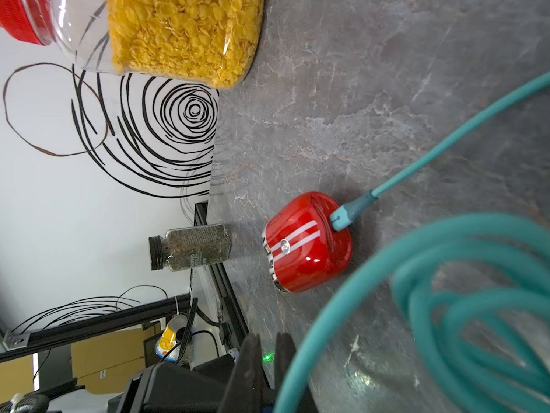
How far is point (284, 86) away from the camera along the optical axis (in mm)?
212

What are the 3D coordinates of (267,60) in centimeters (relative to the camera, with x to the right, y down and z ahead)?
(-0.7, -12.8, 23.2)

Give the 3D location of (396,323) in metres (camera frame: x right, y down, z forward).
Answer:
(0.066, 0.059, 0.137)

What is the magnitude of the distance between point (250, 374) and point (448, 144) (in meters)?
0.105

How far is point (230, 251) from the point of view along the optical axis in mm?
360

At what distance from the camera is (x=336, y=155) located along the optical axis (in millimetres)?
166

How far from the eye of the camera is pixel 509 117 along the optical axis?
9.2 cm

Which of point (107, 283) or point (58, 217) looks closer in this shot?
point (58, 217)

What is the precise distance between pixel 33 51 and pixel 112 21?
20.6 cm

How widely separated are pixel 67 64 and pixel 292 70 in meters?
0.322

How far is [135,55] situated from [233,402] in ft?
0.821

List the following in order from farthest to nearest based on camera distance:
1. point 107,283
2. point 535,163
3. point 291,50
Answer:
point 107,283 > point 291,50 > point 535,163

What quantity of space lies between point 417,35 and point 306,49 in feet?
0.285

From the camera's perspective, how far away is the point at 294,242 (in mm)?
160

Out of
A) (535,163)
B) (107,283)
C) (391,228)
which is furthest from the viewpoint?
(107,283)

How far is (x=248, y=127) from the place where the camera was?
0.921 feet

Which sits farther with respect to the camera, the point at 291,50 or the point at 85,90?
the point at 85,90

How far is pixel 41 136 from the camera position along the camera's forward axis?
34.6cm

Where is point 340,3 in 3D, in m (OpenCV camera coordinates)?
(0.040, -0.117, 0.153)

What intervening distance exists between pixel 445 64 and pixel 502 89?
0.080 feet

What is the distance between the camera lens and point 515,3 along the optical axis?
88 mm

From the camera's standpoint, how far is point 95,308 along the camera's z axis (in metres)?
0.553
